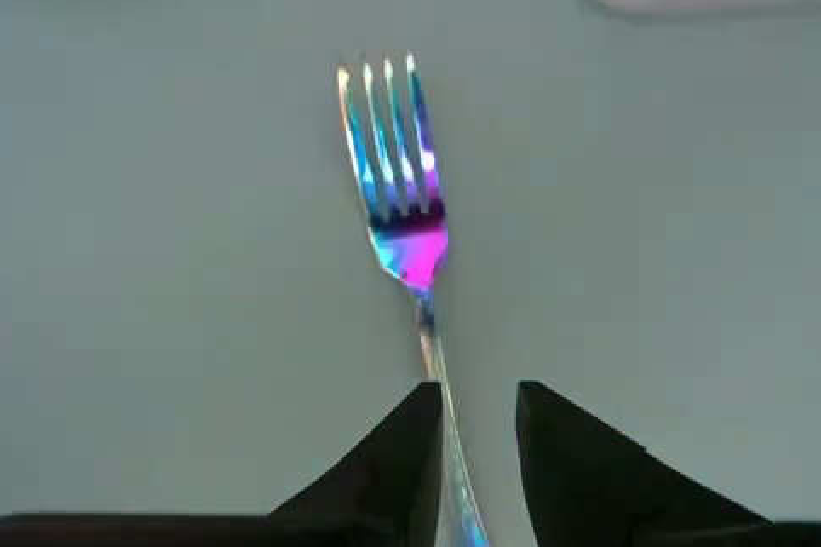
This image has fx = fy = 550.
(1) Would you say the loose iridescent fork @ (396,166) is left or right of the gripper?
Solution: Left
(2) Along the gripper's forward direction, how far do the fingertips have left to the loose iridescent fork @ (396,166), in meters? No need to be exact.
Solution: 0.07 meters
